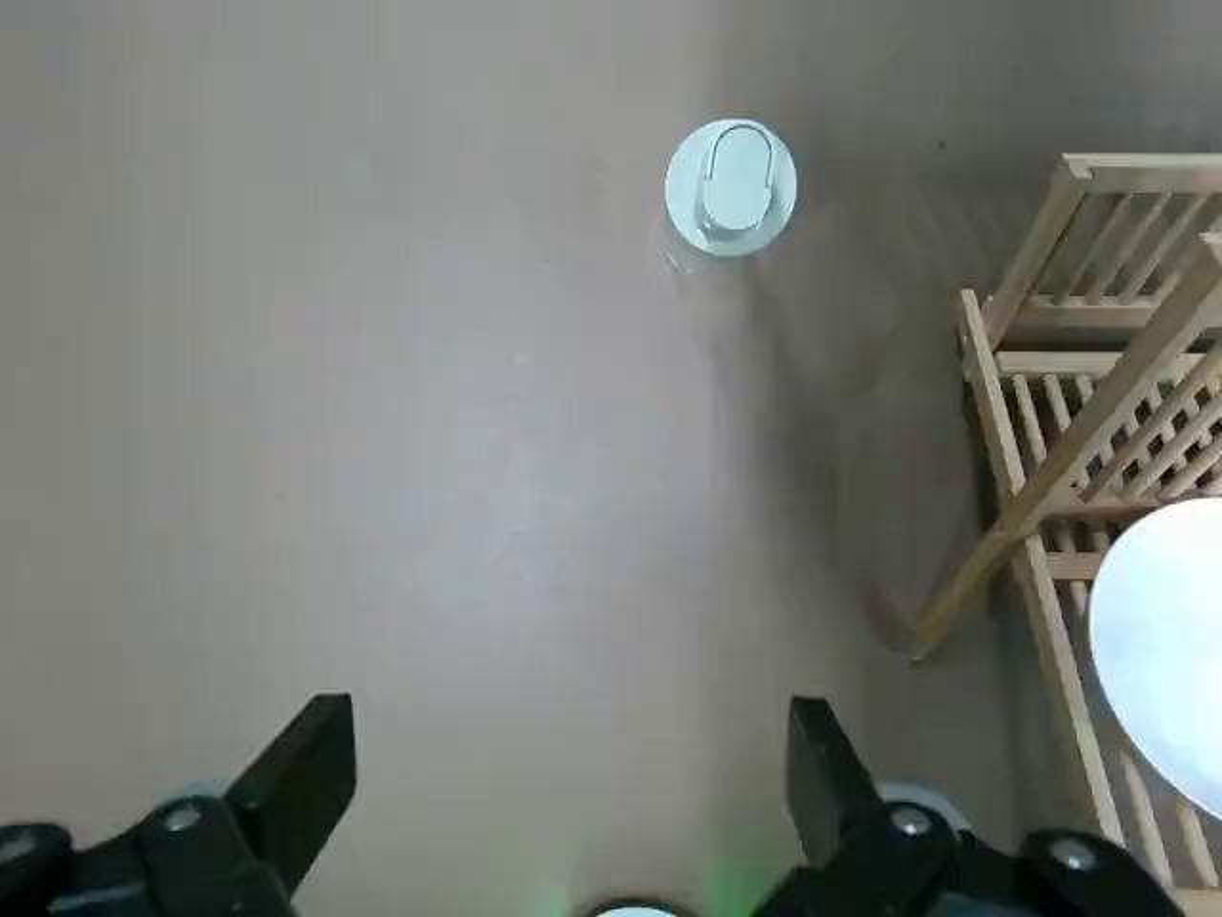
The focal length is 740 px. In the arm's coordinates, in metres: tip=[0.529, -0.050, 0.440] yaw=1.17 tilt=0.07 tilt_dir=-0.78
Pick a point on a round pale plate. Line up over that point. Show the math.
Round pale plate: pixel (1156, 597)
Spot straight below the gripper: (628, 425)
Gap right in the picture ~ 0.311 m
Gap up in the picture ~ -0.077 m
Picture right, in the arm's axes = (cos(yaw), sin(yaw)) = (cos(1.17), sin(1.17)) = (0.390, 0.921)
Picture up, in the arm's axes = (-sin(yaw), cos(yaw)) = (-0.921, 0.390)
Move = gap right * picture right + gap up * picture up = 0.311 * (0.390, 0.921) + (-0.077) * (-0.921, 0.390) = (0.192, 0.256) m
Goal = tip + move = (0.529, -0.050) + (0.192, 0.256) = (0.721, 0.206) m
Length of the move = sqrt(0.192**2 + 0.256**2) = 0.320 m
Lined up already (within 0.02 m)? 0.320 >= 0.02, so no
